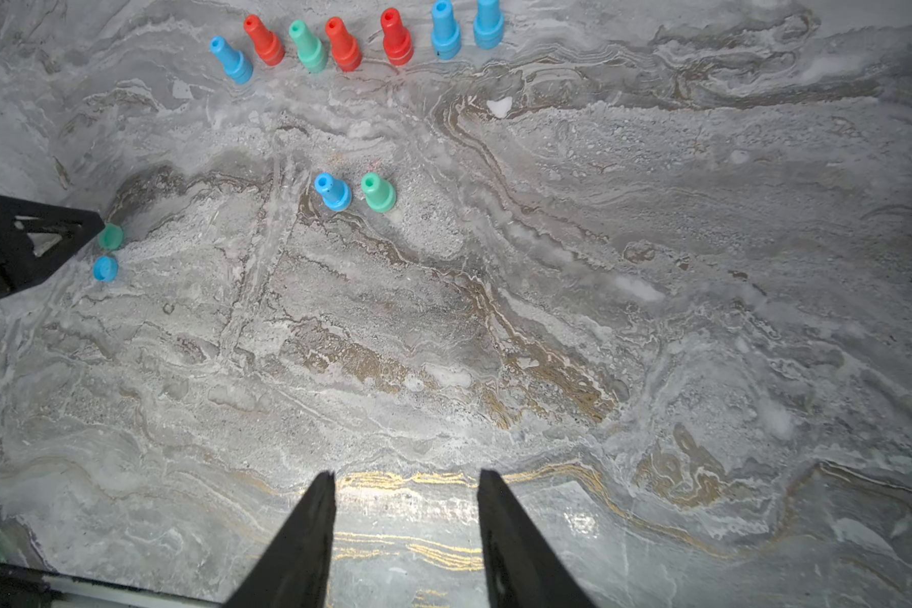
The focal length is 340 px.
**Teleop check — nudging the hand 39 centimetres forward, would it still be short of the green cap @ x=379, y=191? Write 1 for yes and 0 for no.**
0

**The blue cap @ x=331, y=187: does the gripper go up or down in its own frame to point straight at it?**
Up

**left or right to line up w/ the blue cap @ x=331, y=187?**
Left

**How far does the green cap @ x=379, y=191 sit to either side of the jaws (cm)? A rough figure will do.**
3 centimetres to the left

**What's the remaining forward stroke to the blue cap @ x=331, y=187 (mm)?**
Around 236 millimetres

